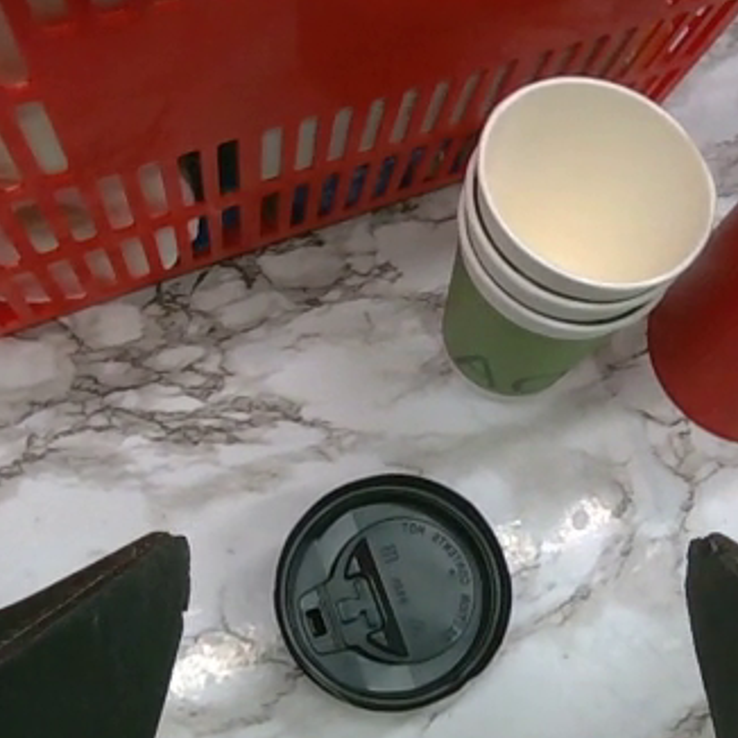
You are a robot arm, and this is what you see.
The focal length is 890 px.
Is the black lid at [392, 580] less than 50 cm away from the gripper tips or not?
A. No
B. Yes
B. Yes
is the cup at [594, 189] on the gripper's right side
A. Yes
B. No
A. Yes
How deep is the cup at [594, 189] relative to the fingertips, in the gripper's pointing direction?
A. 6.5 cm
B. 20.0 cm
C. 9.5 cm
D. 13.8 cm
B. 20.0 cm
